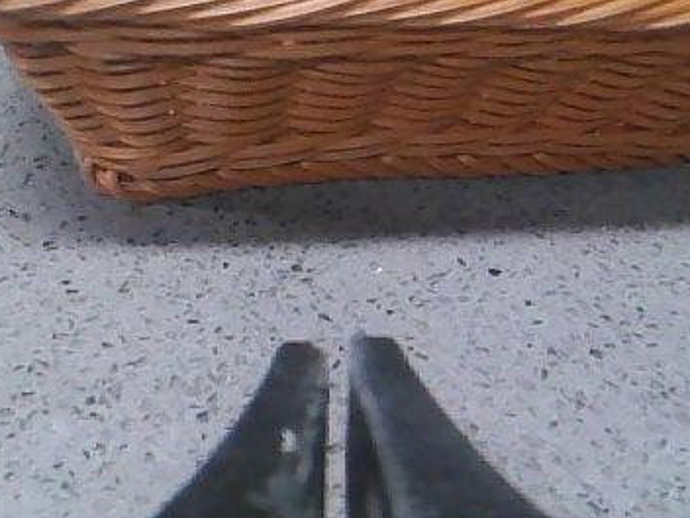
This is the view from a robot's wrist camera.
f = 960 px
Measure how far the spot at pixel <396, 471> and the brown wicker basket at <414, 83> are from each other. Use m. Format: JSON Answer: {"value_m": 0.135}
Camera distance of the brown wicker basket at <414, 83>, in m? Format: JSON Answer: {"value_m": 0.205}
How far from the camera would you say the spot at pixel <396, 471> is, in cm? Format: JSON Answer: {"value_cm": 8.2}
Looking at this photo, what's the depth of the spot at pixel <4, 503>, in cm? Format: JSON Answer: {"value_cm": 15.9}
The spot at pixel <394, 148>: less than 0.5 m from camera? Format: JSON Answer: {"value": true}
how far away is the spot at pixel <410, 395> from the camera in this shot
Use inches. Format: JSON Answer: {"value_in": 3.8}
